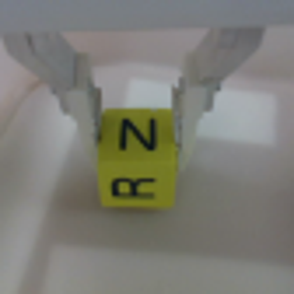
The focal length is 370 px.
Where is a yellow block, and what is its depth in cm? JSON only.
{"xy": [138, 162], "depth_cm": 17.0}
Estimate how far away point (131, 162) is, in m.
0.170
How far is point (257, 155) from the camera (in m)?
0.209
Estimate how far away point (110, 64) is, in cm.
25.7
